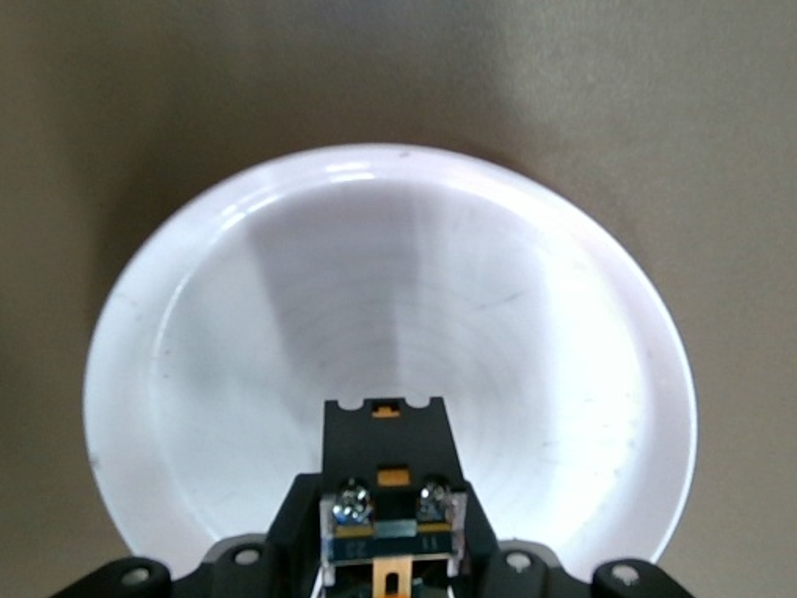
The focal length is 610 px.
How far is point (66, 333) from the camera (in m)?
0.198
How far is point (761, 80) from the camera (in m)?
0.169
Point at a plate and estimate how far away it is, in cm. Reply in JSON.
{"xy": [375, 270], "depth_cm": 18.6}
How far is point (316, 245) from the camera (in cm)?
18.3
